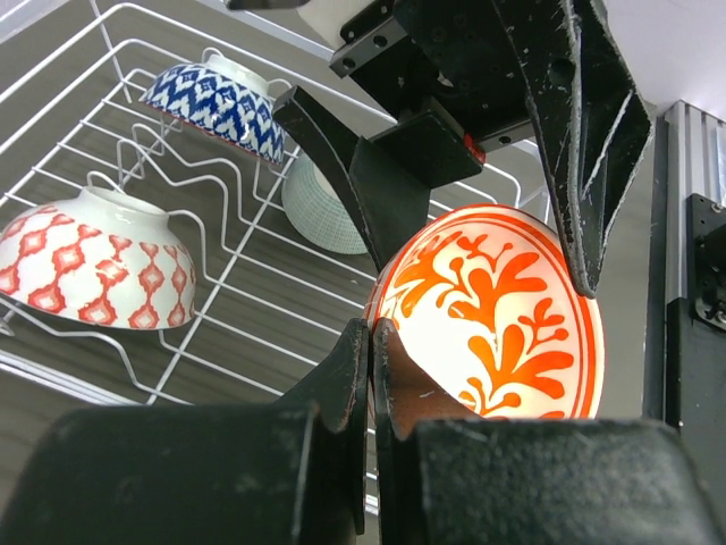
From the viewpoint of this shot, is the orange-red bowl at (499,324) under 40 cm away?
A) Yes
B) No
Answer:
A)
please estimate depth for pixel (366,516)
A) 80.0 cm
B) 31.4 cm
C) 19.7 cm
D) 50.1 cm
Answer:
B)
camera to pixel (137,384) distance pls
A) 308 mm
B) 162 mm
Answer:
A)
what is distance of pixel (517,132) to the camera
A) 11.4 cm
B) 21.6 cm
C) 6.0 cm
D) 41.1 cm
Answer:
B)
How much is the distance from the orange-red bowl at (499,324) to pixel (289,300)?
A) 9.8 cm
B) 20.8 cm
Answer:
B)
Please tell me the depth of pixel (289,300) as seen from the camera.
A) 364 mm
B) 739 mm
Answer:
A)
